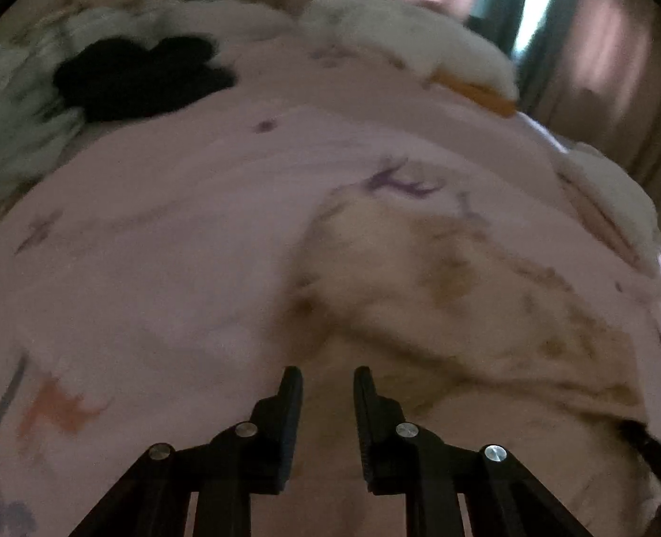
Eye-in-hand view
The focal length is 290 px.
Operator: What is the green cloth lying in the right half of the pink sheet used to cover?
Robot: The cloth there is beige or tan, not green.
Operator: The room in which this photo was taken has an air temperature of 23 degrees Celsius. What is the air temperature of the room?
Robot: 23 degrees Celsius
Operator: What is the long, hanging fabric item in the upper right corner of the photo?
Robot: A curtain
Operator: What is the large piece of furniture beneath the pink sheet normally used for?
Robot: Sleeping or resting
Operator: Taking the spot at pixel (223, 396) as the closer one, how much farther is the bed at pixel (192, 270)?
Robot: 46 millimetres
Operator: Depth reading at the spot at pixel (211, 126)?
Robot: 318 millimetres
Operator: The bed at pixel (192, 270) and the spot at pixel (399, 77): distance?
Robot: 555 millimetres
